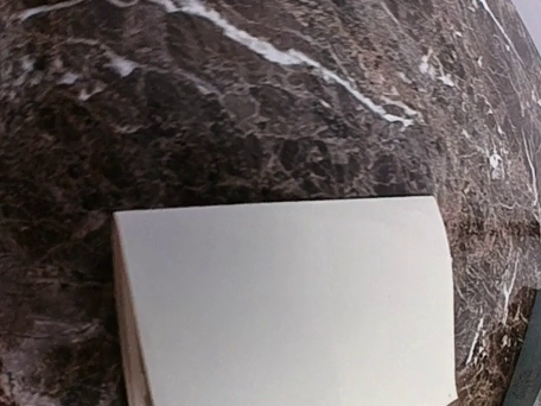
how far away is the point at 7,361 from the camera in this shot 10.1 centimetres
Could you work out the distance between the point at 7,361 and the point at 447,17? 33.4 centimetres
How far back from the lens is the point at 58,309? 11.3 centimetres
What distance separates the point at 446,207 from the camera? 24.5 centimetres
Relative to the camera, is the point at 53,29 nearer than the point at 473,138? yes
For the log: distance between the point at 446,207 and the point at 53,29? 23.4 centimetres
